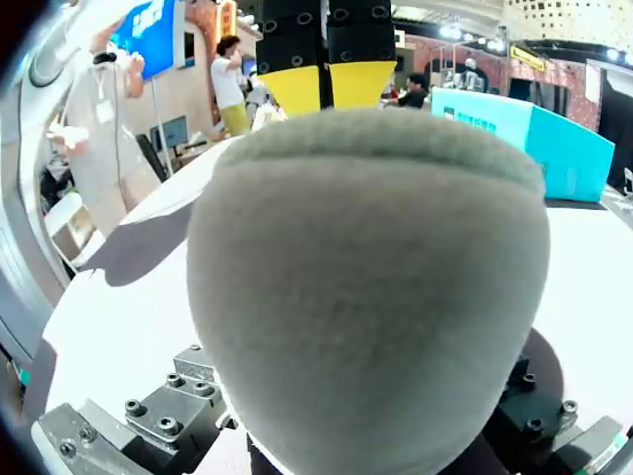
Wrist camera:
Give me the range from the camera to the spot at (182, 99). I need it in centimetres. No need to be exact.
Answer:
291
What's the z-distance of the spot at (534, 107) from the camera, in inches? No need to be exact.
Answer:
7
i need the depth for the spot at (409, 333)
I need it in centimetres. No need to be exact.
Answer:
3
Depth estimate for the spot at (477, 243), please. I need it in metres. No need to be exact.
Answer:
0.03
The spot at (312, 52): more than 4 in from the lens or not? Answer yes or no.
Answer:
no
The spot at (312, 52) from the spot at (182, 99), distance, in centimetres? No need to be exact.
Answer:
414
